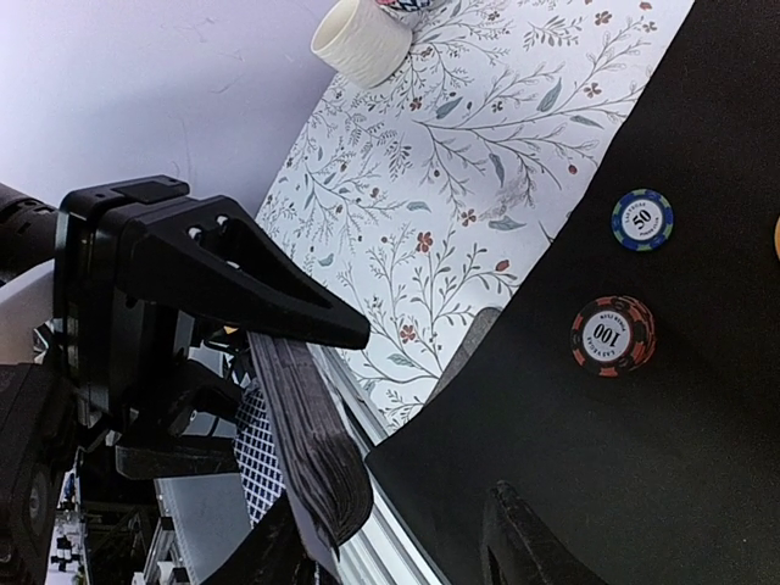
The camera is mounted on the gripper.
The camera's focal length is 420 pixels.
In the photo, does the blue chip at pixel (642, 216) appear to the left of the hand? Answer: no
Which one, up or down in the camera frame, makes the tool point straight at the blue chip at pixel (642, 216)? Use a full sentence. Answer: From the wrist cam's viewpoint, getting the tool on the blue chip at pixel (642, 216) means going up.
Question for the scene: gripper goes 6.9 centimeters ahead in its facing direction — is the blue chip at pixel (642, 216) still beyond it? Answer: yes
